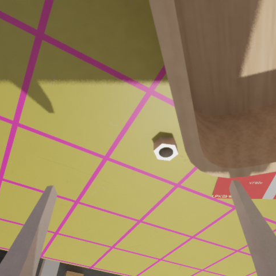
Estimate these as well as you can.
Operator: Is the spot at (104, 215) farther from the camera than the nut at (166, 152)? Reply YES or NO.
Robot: YES.
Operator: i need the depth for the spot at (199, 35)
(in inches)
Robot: 4.0 in.
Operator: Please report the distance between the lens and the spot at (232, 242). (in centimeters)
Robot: 22.5 cm.
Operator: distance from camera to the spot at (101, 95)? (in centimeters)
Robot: 12.4 cm.
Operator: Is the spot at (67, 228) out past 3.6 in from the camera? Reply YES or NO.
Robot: YES.
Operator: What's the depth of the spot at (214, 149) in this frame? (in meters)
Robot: 0.105 m.
